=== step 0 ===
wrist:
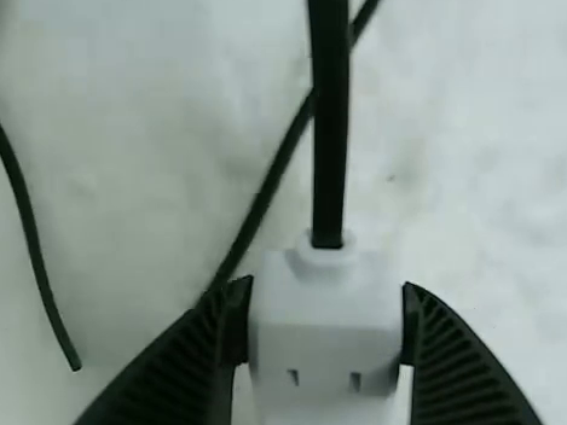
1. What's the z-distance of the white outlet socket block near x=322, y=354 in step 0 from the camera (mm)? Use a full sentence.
Measured from the camera, the white outlet socket block near x=322, y=354 in step 0 is 115 mm away.
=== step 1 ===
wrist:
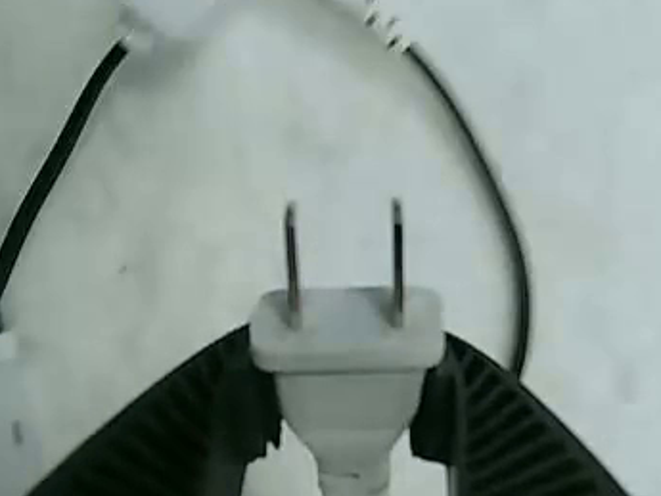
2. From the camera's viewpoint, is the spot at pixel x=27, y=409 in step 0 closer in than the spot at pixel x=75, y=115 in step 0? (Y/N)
N
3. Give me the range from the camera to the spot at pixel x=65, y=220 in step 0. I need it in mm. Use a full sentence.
The spot at pixel x=65, y=220 in step 0 has a depth from the camera of 186 mm.
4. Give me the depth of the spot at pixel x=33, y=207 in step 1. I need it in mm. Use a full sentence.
The camera depth at the spot at pixel x=33, y=207 in step 1 is 247 mm.
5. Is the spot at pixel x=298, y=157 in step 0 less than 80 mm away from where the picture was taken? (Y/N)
N
